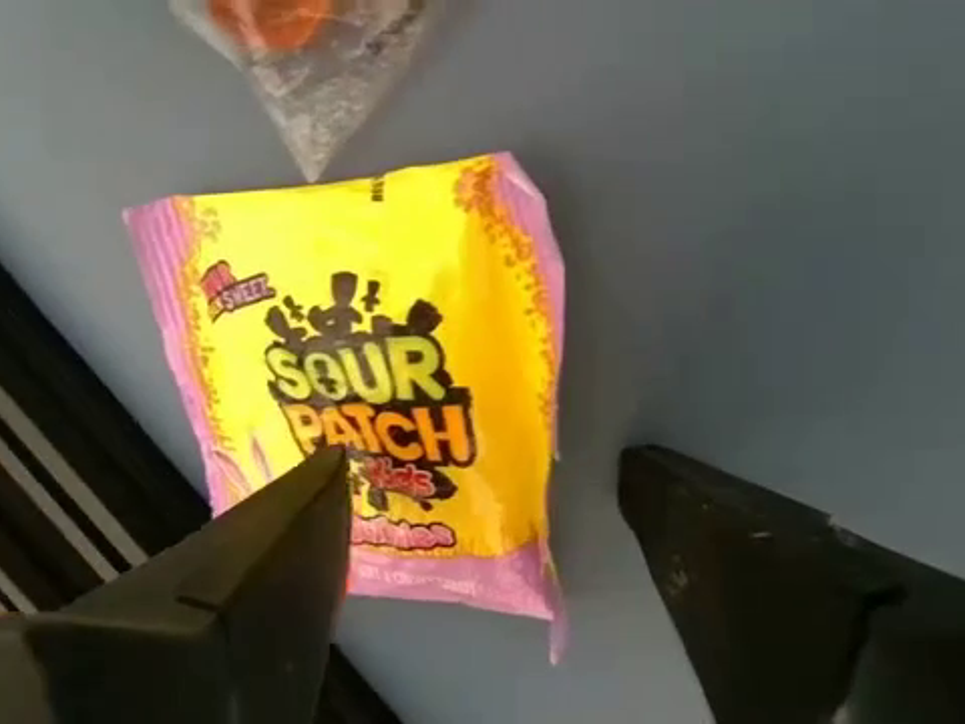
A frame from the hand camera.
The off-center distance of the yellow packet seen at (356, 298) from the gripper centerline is 2 centimetres to the left.
